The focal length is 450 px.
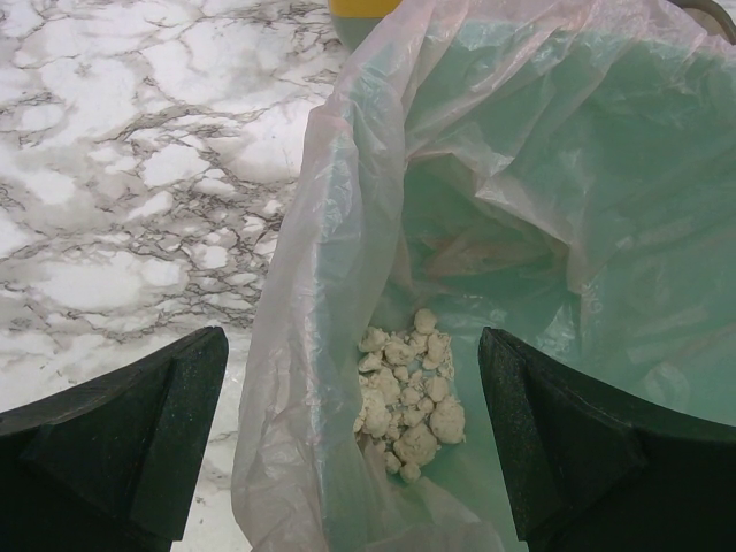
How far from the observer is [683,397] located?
23.3 centimetres

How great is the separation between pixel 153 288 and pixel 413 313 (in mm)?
217

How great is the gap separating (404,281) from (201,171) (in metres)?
0.221

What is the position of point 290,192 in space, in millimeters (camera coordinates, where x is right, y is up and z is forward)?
(-75, 82, 415)

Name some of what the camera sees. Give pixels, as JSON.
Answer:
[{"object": "clear bag liner", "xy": [345, 288]}]

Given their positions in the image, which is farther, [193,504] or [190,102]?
[190,102]

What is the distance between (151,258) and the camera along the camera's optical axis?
0.379m

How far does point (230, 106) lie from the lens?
43.3cm

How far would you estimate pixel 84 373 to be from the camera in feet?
1.135

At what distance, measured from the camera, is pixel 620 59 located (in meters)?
0.173

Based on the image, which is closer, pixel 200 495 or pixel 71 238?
pixel 200 495

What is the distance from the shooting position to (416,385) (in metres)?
0.367

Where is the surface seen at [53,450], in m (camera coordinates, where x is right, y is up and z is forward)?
(-0.049, -0.026, 0.068)

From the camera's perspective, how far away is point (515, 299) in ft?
1.206

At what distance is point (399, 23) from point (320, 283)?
3.92 inches

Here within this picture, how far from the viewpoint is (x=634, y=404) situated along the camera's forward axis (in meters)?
0.083

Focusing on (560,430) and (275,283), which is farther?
(275,283)

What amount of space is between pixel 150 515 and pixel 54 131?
427 mm
